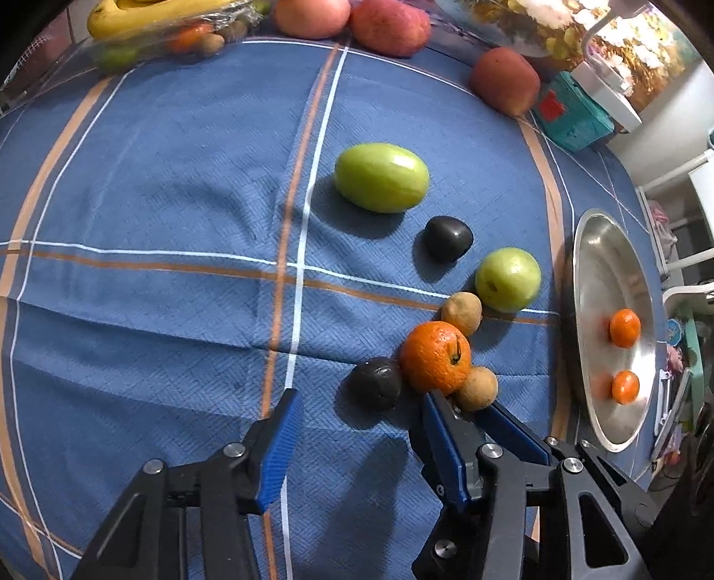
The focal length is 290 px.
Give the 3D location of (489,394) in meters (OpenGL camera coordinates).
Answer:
(0.069, -0.053, -0.130)

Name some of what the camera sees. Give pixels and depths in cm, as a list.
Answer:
- steel plate (594,271): 21.8 cm

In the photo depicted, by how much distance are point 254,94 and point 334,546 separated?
0.938 ft

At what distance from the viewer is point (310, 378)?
0.424 ft

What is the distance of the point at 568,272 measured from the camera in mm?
186

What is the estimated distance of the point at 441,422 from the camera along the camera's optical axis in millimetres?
88

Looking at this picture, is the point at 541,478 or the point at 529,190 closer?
the point at 541,478

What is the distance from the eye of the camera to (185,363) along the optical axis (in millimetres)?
115

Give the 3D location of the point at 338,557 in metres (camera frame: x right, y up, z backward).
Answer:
(-0.011, -0.144, -0.104)

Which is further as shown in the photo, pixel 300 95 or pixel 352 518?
pixel 300 95

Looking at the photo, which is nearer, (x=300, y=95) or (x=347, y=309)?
(x=347, y=309)

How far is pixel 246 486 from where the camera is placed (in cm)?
6.0

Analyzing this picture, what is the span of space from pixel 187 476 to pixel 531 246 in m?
0.24

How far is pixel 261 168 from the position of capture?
147mm

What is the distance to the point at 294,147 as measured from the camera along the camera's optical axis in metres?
0.16

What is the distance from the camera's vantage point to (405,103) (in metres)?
0.19

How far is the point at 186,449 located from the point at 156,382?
3.5 cm

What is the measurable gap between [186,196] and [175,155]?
35 mm
